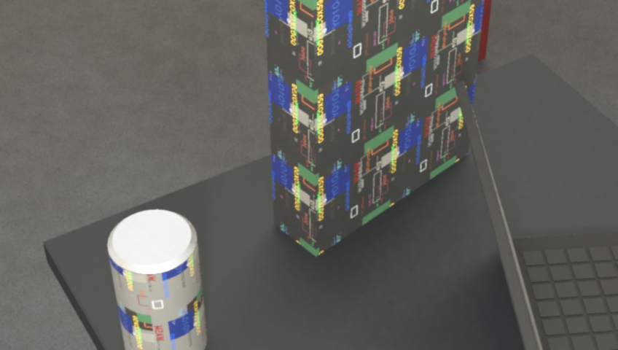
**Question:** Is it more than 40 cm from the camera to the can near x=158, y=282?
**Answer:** yes

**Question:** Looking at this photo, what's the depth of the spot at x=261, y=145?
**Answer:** ~257.2 cm

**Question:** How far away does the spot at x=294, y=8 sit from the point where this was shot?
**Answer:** ~90.6 cm

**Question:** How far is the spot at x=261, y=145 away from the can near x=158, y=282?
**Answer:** ~168.1 cm

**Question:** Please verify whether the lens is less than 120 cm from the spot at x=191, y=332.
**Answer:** yes

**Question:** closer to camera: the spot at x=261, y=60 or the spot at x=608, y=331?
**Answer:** the spot at x=608, y=331

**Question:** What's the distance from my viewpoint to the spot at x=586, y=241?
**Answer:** ~105.6 cm

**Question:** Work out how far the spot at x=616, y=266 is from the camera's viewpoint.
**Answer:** ~103.4 cm

